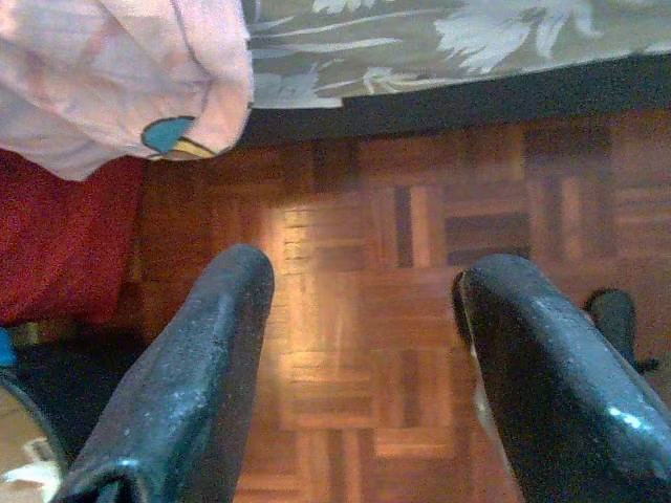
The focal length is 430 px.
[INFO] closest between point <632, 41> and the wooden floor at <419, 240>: Point <632, 41>.
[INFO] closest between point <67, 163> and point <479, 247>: Point <67, 163>.
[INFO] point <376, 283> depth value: 68.7 cm.
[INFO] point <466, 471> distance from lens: 68.0 cm.
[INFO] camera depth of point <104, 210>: 63.8 cm.
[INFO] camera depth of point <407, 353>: 68.5 cm.
